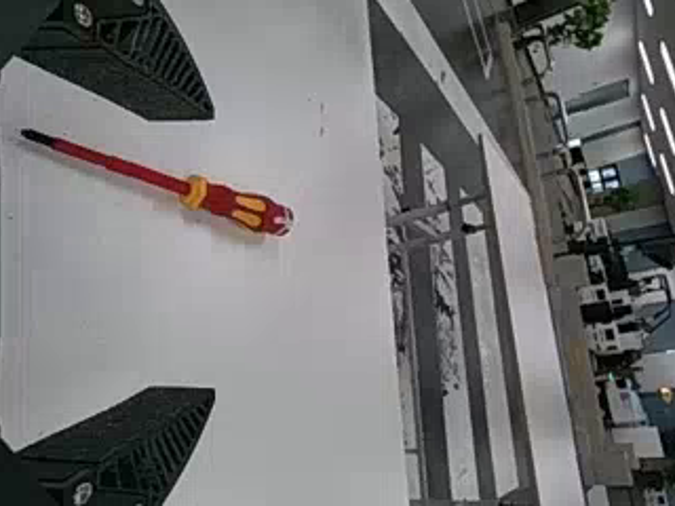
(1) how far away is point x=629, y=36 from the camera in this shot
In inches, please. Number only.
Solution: 373.7
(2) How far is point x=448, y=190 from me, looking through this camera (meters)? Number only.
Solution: 3.385
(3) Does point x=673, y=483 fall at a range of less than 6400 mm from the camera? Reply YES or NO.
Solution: NO
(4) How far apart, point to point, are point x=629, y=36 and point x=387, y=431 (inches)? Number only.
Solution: 477.5
